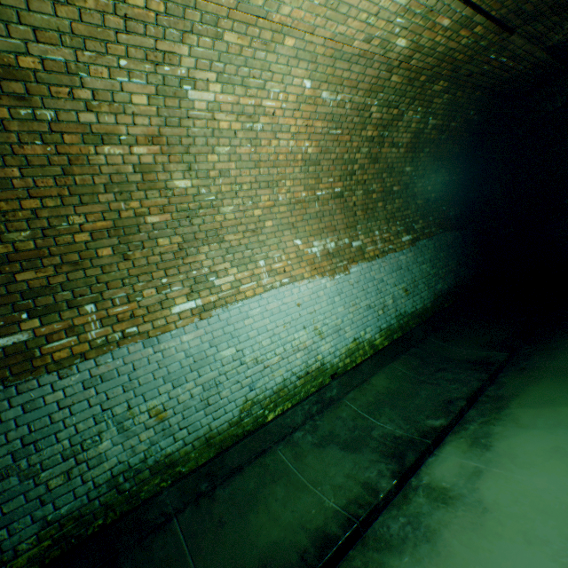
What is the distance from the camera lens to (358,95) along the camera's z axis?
14.0ft

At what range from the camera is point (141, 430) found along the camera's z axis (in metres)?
3.05

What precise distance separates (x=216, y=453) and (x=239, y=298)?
1917mm

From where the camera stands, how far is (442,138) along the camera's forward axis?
6492 mm

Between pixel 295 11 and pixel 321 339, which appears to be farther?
pixel 321 339

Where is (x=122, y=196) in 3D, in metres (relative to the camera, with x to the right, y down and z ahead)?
(-1.77, -0.96, 3.10)

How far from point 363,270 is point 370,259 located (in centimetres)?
33

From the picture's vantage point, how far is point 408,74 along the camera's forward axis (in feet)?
14.5

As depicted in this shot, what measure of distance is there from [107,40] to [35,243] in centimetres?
193

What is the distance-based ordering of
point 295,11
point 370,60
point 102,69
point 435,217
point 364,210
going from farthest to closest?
point 435,217, point 364,210, point 370,60, point 295,11, point 102,69

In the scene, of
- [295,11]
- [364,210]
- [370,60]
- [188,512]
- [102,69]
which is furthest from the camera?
[364,210]

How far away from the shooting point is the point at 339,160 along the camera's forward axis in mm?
4875

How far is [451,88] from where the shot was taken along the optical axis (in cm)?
529

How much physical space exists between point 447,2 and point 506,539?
521 centimetres

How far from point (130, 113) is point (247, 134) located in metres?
1.37

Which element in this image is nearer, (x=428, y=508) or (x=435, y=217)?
(x=428, y=508)

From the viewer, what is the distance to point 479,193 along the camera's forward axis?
320 inches

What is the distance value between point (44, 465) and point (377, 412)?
3.77 meters

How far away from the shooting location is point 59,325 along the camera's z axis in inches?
112

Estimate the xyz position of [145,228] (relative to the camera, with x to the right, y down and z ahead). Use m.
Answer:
(-1.62, -0.65, 3.33)

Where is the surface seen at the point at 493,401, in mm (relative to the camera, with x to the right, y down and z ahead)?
(2737, 1540, 3719)

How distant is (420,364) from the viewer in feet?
16.1

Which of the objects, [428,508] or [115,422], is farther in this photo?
[115,422]
